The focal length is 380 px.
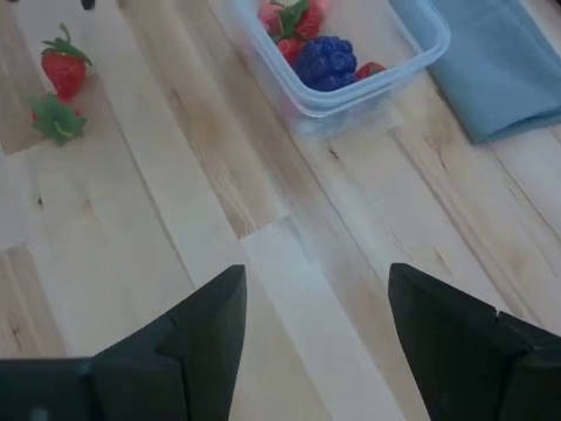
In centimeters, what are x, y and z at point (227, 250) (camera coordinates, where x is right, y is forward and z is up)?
(-4.0, 28.5, -3.0)

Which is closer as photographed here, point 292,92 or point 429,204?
point 292,92

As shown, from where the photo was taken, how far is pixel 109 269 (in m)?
0.275

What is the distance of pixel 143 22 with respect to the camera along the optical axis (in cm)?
35.3

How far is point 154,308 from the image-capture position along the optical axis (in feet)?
0.879

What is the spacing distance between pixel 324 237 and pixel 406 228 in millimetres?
66

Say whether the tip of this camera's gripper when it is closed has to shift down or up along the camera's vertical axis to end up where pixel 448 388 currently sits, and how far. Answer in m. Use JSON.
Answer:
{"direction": "down", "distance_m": 0.017}

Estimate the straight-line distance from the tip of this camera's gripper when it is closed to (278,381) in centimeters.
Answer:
17.6

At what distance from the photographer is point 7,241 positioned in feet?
0.913

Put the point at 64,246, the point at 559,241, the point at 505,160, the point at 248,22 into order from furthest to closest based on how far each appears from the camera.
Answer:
1. the point at 505,160
2. the point at 559,241
3. the point at 64,246
4. the point at 248,22

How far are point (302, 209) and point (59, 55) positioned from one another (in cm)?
22.9

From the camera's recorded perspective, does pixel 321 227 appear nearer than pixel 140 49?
Yes

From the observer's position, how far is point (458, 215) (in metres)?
0.304

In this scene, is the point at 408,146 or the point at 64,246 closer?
the point at 64,246

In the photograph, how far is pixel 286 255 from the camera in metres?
0.286

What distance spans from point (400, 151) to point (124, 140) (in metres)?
0.229

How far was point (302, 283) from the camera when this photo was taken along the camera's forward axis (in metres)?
0.279

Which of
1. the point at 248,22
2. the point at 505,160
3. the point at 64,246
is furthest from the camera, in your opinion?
the point at 505,160

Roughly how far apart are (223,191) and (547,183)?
27.2 cm

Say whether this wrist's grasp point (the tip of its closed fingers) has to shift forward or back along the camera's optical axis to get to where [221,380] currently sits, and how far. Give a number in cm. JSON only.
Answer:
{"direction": "back", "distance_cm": 3.0}

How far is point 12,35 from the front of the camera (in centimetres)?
34.0

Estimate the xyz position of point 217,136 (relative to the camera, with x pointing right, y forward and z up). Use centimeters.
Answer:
(-5.2, 31.7, 6.2)

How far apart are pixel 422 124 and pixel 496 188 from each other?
8.1 cm

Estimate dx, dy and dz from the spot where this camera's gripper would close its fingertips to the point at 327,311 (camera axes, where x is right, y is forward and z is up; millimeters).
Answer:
(23, 164, -54)

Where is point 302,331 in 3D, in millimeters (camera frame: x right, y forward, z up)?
(15, 268, -85)

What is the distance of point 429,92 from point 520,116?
0.253 feet

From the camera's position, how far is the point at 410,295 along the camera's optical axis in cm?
9.1
